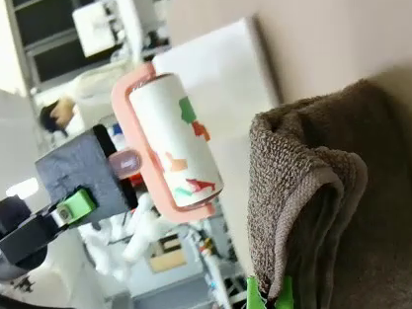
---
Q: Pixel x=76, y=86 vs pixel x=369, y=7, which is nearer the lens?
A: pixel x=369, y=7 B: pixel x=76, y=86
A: A: pixel x=369, y=7
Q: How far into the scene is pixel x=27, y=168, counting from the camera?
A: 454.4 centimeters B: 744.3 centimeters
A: A: 454.4 centimeters
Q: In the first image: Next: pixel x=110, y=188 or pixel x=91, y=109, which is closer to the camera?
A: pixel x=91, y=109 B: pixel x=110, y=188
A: B: pixel x=110, y=188
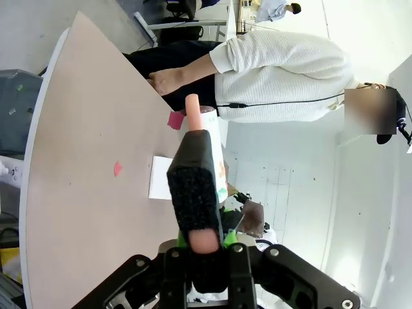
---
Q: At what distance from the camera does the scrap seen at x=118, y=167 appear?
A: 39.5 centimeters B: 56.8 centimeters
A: A: 39.5 centimeters
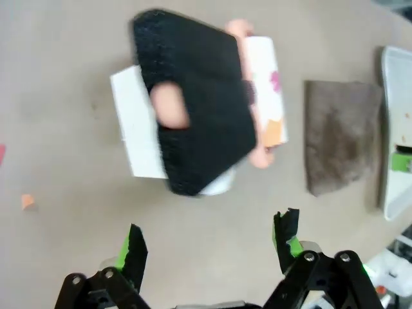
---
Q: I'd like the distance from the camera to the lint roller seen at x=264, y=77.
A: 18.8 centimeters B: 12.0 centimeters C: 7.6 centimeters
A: A: 18.8 centimeters
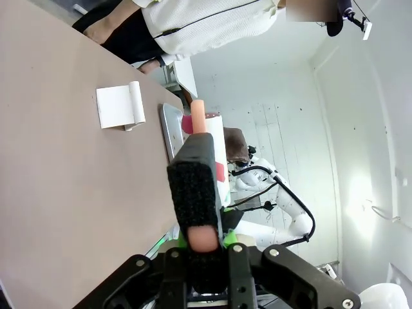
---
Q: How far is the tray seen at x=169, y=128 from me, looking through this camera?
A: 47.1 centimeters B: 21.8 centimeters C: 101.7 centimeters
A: C: 101.7 centimeters
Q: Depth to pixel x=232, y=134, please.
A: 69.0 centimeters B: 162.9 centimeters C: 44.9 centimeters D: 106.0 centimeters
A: D: 106.0 centimeters
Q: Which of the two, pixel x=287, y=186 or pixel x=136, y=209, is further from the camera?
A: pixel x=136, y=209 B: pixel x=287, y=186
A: B: pixel x=287, y=186
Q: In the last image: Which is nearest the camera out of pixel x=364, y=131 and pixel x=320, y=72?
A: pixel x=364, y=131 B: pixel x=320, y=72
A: A: pixel x=364, y=131
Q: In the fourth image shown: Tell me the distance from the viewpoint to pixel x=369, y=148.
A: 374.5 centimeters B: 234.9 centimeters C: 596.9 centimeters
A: B: 234.9 centimeters
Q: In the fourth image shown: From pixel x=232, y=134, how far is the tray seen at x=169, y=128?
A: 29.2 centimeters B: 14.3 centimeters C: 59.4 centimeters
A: A: 29.2 centimeters
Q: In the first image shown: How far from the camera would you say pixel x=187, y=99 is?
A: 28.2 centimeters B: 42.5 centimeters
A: A: 28.2 centimeters
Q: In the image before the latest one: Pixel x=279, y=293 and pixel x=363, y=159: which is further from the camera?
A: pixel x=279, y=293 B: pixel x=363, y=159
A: B: pixel x=363, y=159
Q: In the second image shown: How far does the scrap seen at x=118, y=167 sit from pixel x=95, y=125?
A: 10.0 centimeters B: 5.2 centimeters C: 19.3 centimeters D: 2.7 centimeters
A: A: 10.0 centimeters
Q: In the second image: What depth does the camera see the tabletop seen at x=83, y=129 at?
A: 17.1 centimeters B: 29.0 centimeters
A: B: 29.0 centimeters
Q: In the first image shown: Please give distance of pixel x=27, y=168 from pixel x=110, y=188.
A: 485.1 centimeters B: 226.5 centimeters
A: A: 485.1 centimeters
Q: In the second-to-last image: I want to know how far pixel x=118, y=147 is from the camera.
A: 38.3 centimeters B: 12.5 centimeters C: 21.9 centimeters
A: C: 21.9 centimeters
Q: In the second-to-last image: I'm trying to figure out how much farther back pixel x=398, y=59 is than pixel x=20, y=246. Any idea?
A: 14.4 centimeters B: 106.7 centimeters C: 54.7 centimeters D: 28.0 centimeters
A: A: 14.4 centimeters
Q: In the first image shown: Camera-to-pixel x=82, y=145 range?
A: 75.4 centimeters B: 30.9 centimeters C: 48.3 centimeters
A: B: 30.9 centimeters
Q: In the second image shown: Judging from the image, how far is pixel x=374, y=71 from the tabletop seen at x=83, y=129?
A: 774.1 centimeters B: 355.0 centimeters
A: B: 355.0 centimeters
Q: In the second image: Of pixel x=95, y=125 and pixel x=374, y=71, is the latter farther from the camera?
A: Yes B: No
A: A: Yes
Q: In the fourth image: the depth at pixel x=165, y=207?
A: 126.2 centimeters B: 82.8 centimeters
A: B: 82.8 centimeters
